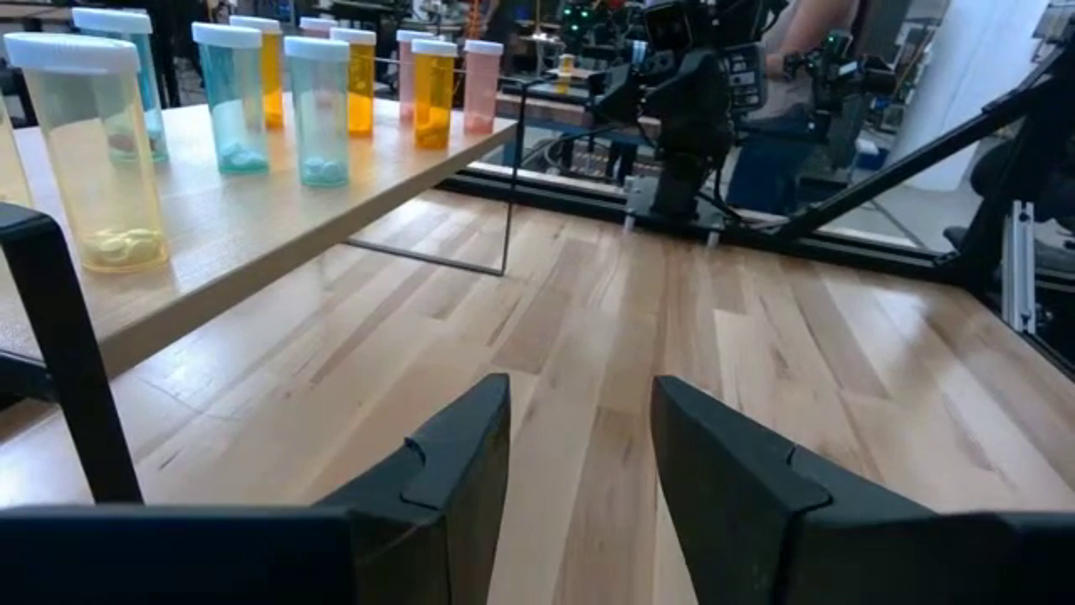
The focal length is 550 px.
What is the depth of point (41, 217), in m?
0.11
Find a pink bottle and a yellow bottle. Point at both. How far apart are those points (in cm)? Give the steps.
Pink bottle: at (482, 51), depth: about 37.9 cm
Yellow bottle: at (363, 111), depth: about 34.7 cm
Difference in the image plane: about 9.1 cm
Depth difference = 37.9 - 34.7 = 3.2 cm
Total distance = sqrt(difference in the image plane^2 + depth difference^2) = sqrt(9.1^2 + 3.2^2) = 9.6 cm
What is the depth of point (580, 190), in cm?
76.4
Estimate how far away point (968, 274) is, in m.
0.65
